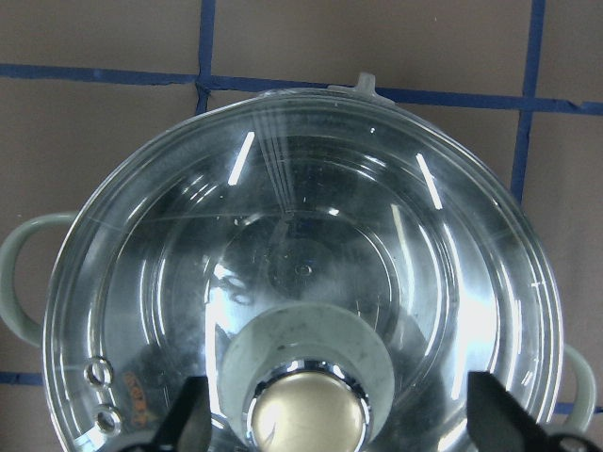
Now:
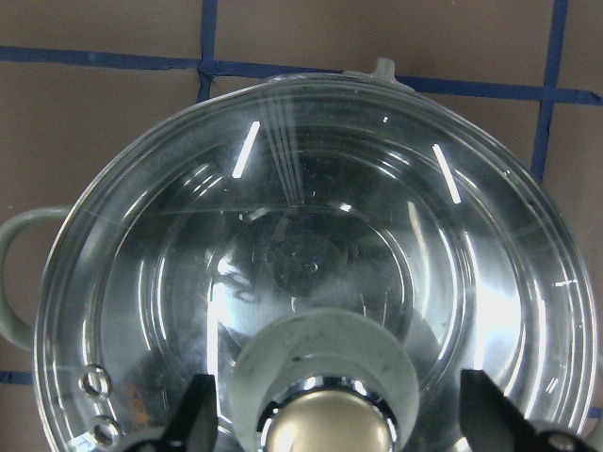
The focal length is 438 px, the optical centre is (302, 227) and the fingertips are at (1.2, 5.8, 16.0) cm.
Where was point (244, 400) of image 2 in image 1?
[234, 386]
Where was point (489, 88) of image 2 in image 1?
[471, 98]
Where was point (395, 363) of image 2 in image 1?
[371, 351]
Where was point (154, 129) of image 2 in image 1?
[153, 140]
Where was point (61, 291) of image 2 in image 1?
[68, 291]
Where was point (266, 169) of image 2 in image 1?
[259, 177]
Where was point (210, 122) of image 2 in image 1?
[204, 134]
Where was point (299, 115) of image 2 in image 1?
[286, 126]
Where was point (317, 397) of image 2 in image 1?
[298, 378]
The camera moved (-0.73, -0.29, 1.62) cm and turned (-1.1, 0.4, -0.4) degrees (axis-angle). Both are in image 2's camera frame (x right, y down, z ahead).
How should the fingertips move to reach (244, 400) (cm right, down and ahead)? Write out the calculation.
Same point in image 1: (234, 386)
Lens distortion: small
Corrected for the turn = (234, 386) rotated by (1.1, -0.4, 0.4) degrees = (230, 376)
Disparity in y = 376 - 400 = -24 px
Pixels from centre = 376 - 227 = 149 px
Depth = (focal length × move down - pixels from centre × move ahead) / disparity = (438 × (-0.29) - 149 × 1.62) / (-24) = (-127.02 - 241.38) / (-24) = -368.4 / (-24) = 15.3 cm
Right of the camera = (x - centre x) × depth / focal length = (244 - 302) × 15.3 / 438 = -2.0 cm
Down from the camera = (y - centre y) × depth / focal length = (400 - 227) × 15.3 / 438 = 6.0 cm
From the fingertips = (right, down, depth) - fingertips = (-2.0, 6.0, 15.3) - (1.2, 5.8, 16.0) = (-3.2, 0.2, -0.7) cm
Would closing now pinch that exact spot? maybe
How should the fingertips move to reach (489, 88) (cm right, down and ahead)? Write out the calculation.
Same point in image 1: (471, 98)
Lens distortion: small
Corrected for the turn = (471, 98) rotated by (1.1, -0.4, 0.4) degrees = (469, 90)
Disparity in x = 469 - 489 = -20 px
Pixels from centre = 469 - 302 = 167 px
Depth = (focal length × move right - pixels from centre × move ahead) / disparity = (438 × (-0.73) - 167 × 1.62) / (-20) = (-319.74 - 270.54) / (-20) = -590.28 / (-20) = 29.5 cm
Right of the camera = (x - centre x) × depth / focal length = (489 - 302) × 29.5 / 438 = 12.6 cm
Down from the camera = (y - centre y) × depth / focal length = (88 - 227) × 29.5 / 438 = -9.4 cm
From the fingertips = (right, down, depth) - fingertips = (12.6, -9.4, 29.5) - (1.2, 5.8, 16.0) = (11.4, -15.2, 13.5) cm
Would closing now pinch that exact spot? no
